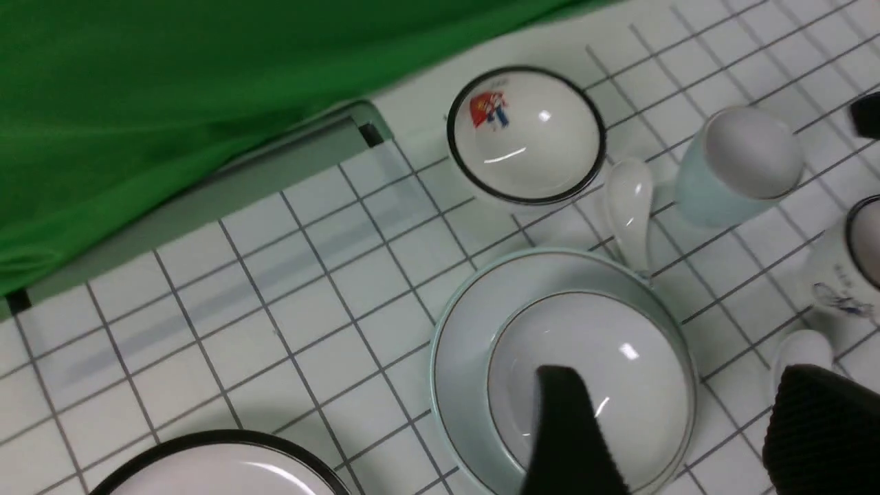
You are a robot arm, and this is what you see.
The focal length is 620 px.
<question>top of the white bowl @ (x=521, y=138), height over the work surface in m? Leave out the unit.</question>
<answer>0.053</answer>
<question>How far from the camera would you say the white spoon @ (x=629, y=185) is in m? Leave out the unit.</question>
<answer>0.466</answer>
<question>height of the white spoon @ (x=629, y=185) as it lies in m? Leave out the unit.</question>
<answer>0.024</answer>
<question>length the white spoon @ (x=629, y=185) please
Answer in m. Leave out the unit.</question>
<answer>0.082</answer>
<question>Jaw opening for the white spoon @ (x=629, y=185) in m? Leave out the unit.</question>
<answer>0.031</answer>
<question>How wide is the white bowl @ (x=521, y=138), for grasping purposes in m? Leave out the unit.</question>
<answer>0.111</answer>
